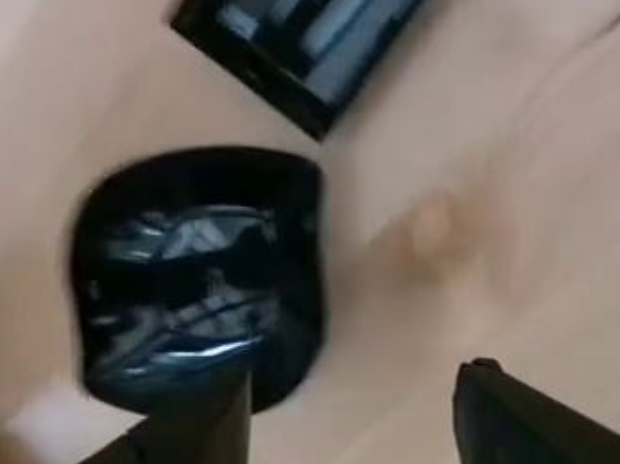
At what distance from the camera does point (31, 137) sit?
0.740 feet

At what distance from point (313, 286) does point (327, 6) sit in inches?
3.25

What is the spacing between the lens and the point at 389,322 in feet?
0.647

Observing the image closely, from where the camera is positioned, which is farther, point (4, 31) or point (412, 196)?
point (4, 31)

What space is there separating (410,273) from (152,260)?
80mm

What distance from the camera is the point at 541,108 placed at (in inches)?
7.05

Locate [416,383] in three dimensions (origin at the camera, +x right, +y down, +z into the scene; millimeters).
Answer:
(34, 49, 197)

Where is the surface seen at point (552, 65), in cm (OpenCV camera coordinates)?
(6.7, -4.6, 17.7)

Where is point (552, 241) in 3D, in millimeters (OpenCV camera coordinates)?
(70, 3, 182)

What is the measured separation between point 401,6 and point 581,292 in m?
0.097

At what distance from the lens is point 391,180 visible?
192 millimetres

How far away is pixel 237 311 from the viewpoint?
18.1cm

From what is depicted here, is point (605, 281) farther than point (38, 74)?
No

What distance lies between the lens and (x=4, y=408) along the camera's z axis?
245 millimetres

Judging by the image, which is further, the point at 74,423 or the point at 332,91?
the point at 74,423

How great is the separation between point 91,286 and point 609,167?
15.7cm

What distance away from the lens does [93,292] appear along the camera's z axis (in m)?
0.192

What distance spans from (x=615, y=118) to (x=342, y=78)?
0.076 m

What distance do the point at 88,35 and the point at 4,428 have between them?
0.163 meters

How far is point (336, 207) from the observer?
7.78 inches

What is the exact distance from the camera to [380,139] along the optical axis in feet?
0.630
